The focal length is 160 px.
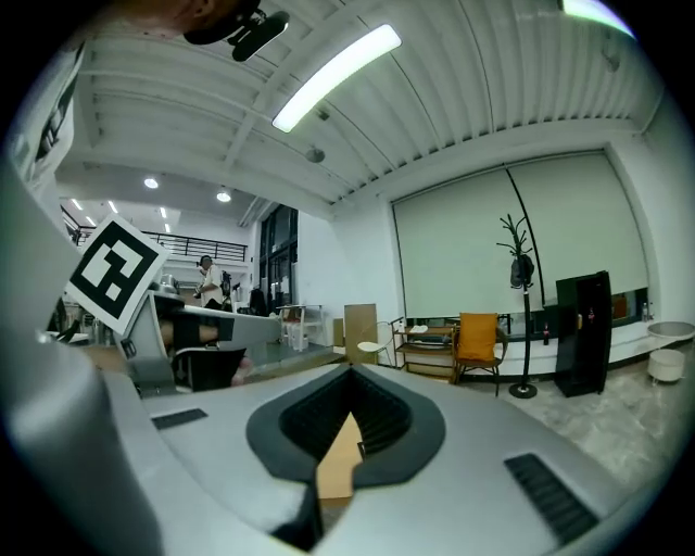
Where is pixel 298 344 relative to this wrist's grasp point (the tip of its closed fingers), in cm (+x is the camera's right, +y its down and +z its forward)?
(-85.8, 96.2, 244.6)

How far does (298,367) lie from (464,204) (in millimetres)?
3101

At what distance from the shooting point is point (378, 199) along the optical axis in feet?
8.036

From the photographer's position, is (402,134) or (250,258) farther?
(250,258)

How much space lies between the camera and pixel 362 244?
8.613 feet

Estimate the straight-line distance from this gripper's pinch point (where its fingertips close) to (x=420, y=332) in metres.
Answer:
1.780

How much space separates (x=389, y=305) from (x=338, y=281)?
106.7cm

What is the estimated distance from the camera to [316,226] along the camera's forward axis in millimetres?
3432

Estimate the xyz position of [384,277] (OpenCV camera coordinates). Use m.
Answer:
(0.496, -0.084, 2.331)

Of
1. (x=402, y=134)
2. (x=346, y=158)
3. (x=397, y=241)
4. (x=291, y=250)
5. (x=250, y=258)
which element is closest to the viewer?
(x=402, y=134)

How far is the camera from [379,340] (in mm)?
2311

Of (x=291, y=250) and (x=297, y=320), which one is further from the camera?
(x=291, y=250)

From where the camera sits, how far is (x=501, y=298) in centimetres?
149.0

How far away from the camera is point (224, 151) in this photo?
54.88 inches

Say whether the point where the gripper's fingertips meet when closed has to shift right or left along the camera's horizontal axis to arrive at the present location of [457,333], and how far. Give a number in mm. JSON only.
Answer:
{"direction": "right", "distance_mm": 1186}

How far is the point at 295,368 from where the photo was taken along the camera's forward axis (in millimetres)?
1986

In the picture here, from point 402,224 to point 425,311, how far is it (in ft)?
4.375

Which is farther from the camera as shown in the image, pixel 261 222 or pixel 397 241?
pixel 261 222

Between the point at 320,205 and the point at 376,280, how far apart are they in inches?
67.28

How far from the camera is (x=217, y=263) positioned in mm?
5859

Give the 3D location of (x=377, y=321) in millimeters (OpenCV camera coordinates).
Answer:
(394, 568, 2356)

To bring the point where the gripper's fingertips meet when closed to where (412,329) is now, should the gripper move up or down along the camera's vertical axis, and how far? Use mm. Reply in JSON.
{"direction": "down", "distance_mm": 485}

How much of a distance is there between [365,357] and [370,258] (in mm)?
1523

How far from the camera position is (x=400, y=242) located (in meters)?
2.397

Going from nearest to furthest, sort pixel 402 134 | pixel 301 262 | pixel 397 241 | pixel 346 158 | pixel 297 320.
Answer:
pixel 402 134 < pixel 346 158 < pixel 397 241 < pixel 297 320 < pixel 301 262

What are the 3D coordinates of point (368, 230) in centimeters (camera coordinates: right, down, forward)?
(29.1, -84.3, 255.4)

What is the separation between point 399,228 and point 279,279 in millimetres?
4146
